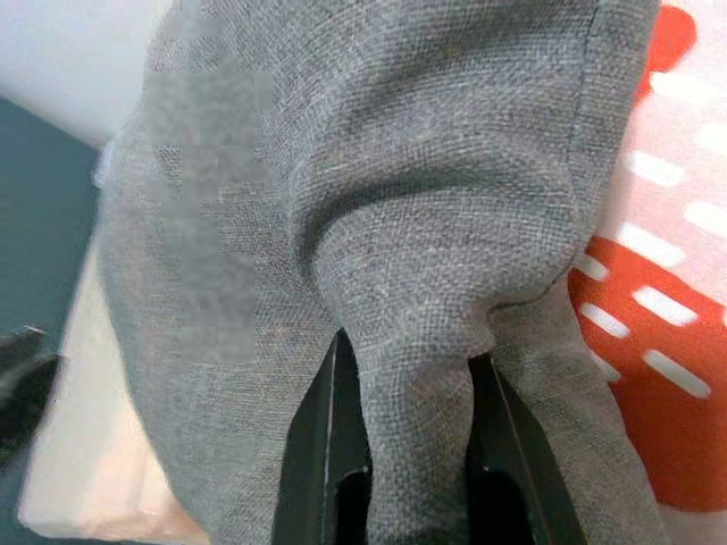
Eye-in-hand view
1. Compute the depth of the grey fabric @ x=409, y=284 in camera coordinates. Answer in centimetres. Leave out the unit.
6.9
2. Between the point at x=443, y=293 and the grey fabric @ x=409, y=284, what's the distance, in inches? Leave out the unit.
0.2
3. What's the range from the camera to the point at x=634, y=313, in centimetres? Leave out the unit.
12.9
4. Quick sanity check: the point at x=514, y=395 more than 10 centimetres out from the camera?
No.
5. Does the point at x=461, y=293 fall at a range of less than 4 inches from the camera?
Yes.
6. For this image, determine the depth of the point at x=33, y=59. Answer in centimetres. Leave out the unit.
86.9
